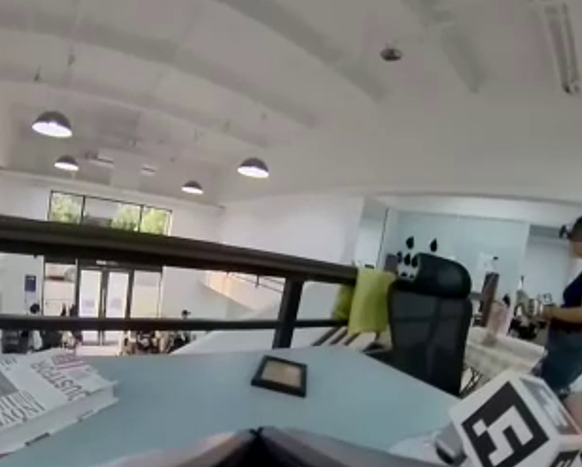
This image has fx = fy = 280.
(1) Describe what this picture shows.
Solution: It shows a pale blue tabletop with a few items on it beside a dark railing, overlooking a bright, high-ceilinged room with hanging lamps, an office chair and a person standing at the right.
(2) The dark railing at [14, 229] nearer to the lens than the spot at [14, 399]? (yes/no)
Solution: No
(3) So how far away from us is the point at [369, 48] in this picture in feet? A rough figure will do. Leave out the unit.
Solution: 11
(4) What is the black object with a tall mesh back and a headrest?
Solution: It is an office chair.
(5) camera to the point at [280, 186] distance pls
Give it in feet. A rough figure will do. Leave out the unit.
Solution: 18
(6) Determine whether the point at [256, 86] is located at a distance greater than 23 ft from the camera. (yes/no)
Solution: No
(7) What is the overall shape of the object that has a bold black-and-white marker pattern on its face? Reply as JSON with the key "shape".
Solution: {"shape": "cube"}
